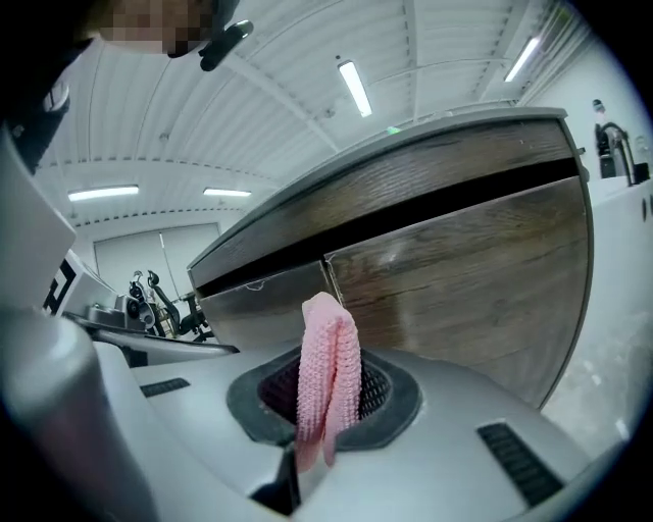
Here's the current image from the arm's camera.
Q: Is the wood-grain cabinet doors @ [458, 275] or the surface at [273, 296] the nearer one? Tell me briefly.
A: Looks like the wood-grain cabinet doors @ [458, 275].
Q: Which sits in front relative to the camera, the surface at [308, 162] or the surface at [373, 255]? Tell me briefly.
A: Looks like the surface at [373, 255].
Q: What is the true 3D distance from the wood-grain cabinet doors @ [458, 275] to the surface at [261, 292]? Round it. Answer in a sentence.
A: I get 10 inches.
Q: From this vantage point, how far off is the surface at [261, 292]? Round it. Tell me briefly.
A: Close to 9 inches.
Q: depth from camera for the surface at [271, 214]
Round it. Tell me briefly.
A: Close to 8 inches.
